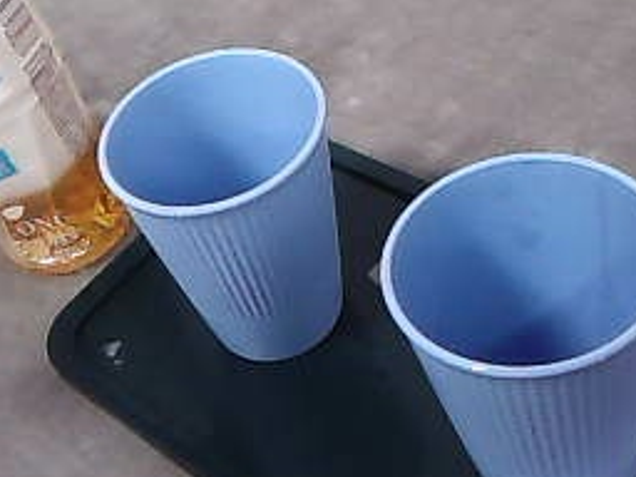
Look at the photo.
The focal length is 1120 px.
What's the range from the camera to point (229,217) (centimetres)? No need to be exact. 38 centimetres
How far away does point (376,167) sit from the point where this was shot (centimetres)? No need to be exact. 52 centimetres
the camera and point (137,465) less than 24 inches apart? yep
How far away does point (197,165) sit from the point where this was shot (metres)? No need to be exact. 0.44 metres
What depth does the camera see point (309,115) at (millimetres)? 408 millimetres
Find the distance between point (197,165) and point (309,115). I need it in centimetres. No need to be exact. 6 centimetres
